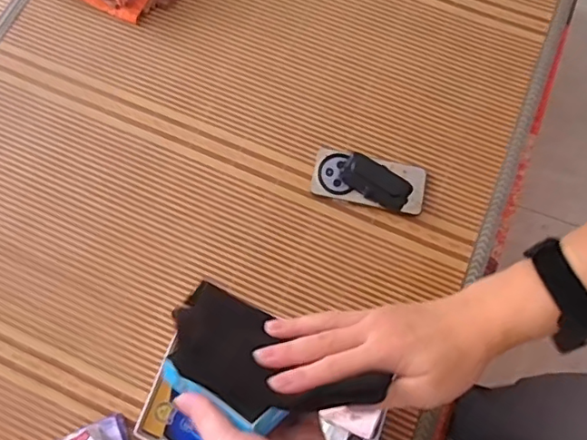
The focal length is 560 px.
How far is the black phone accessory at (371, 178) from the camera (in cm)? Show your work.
Edge pixels: (341, 164), (408, 201)
Actual size ~ 11.4 cm
Apparent size = sqrt((408 - 341)**2 + (201 - 164)**2) = 77 px
Depth = focal length * actual size / apparent size = 560 * 11.4 / 77 = 82.9 cm
